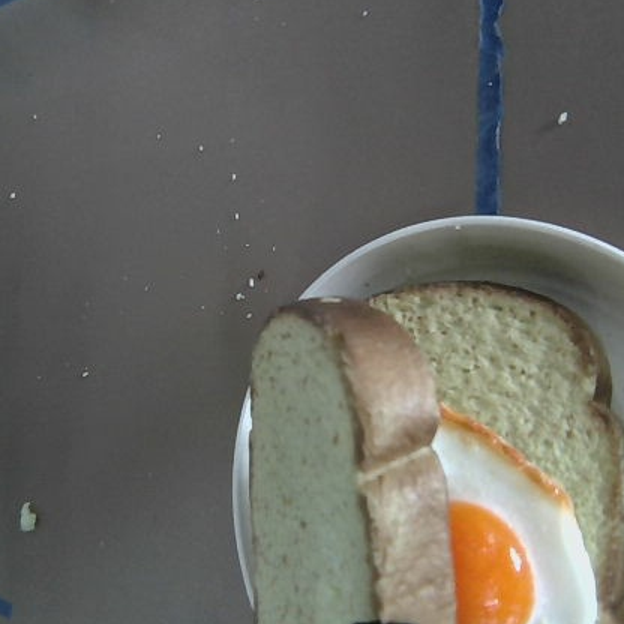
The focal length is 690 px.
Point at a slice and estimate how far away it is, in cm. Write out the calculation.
Position in the image: (348, 486)
Edge pixels: (342, 300), (355, 622)
Apparent size = sqrt((355 - 342)**2 + (622 - 300)**2) = 322 px
Real size ~ 6.6 cm
Distance from the camera = focal length * real size / apparent size = 690 * 6.6 / 322 = 14.1 cm
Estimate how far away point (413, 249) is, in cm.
24.9
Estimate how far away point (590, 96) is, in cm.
23.8
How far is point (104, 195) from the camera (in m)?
0.397
